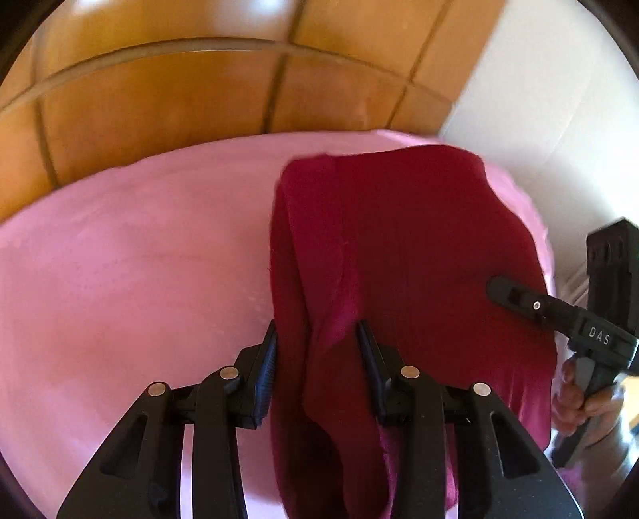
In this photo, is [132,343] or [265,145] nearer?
[132,343]

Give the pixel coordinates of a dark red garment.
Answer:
[399,240]

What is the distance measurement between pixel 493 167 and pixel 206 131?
2.603 ft

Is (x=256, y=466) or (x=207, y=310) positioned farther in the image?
(x=207, y=310)

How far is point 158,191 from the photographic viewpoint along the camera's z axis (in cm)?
20.9

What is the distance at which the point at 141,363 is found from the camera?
0.116 m

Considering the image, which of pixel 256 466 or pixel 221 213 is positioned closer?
pixel 256 466

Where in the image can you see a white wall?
(539, 100)

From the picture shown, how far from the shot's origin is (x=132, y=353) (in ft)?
0.383

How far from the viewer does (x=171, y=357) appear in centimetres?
12.6

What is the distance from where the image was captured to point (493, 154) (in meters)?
0.674

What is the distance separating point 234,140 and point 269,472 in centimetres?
38.2

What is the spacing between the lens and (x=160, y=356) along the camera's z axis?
12.4 centimetres

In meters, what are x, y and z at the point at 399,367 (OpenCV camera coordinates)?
(0.029, 0.036, 0.080)

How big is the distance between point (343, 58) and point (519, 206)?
1.870 feet

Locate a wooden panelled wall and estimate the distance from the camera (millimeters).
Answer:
[160,100], 227 millimeters

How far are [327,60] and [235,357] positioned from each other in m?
0.487

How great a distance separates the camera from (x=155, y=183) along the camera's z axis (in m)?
0.216

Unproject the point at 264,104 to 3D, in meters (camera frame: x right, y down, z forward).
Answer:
(-0.095, -0.280, 0.349)

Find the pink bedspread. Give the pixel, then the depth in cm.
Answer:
(140, 260), 15.8 cm

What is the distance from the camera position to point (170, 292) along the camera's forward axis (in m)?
0.152
